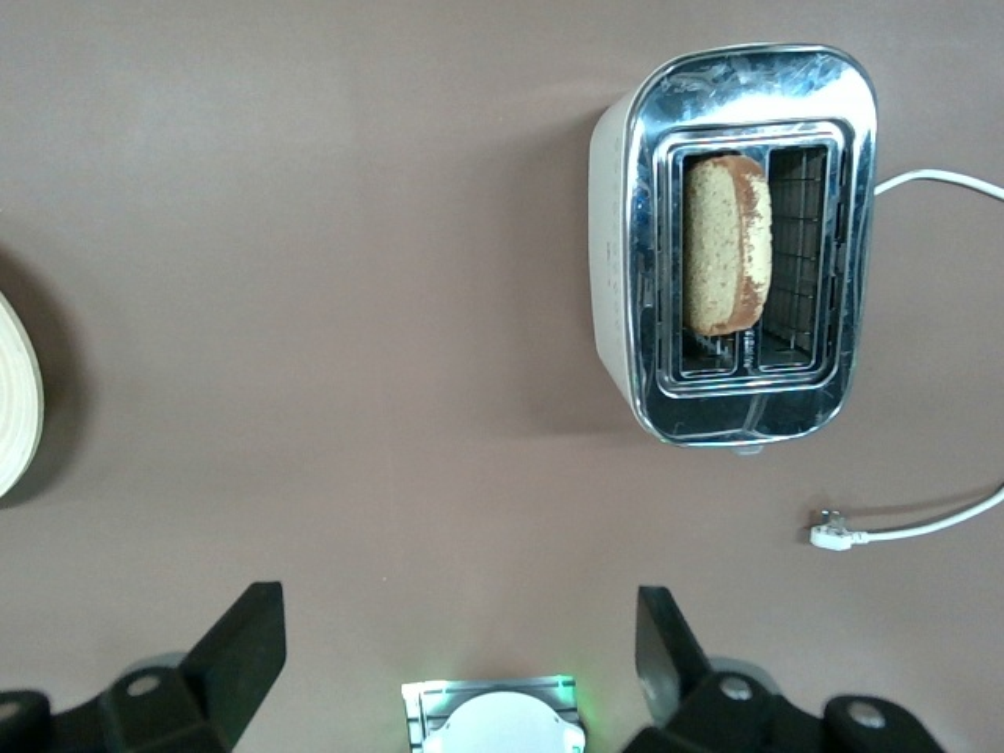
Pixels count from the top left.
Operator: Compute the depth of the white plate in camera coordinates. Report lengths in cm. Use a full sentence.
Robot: Relative to the camera, the white plate sits at a depth of 54.0 cm.
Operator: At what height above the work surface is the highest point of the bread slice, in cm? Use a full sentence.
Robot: Measured up from the work surface, the highest point of the bread slice is at 22.2 cm.
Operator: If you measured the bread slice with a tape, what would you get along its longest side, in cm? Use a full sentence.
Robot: The span of the bread slice along its longest direction is 10.3 cm.
